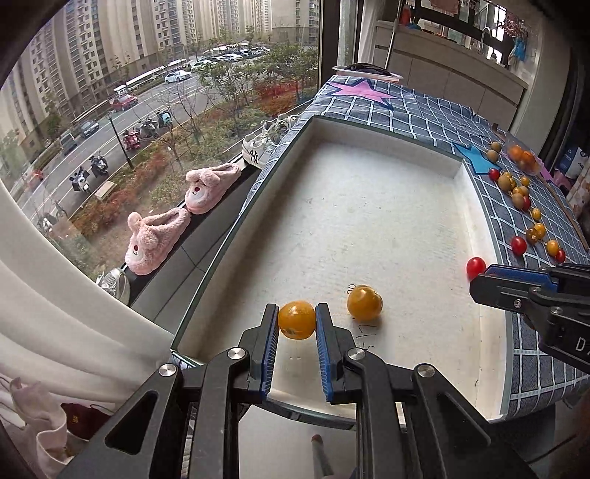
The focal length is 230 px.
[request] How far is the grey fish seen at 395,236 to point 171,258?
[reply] grey fish not found
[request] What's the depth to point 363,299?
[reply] 0.129 m
